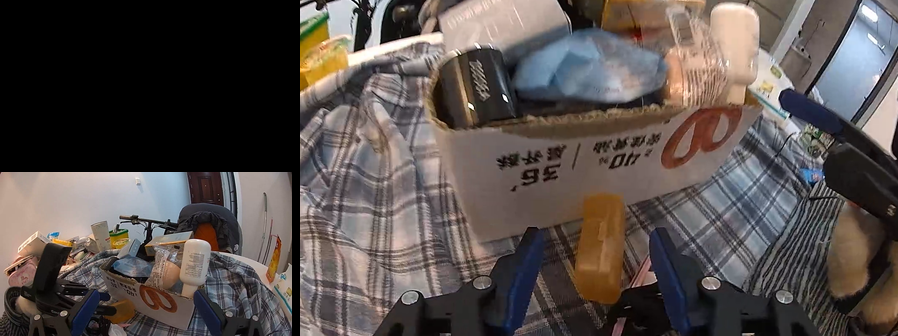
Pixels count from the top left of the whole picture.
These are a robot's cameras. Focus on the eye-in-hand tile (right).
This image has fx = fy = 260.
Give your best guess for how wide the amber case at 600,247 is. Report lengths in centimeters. 2.4 centimeters.
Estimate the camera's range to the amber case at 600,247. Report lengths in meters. 0.125 meters.
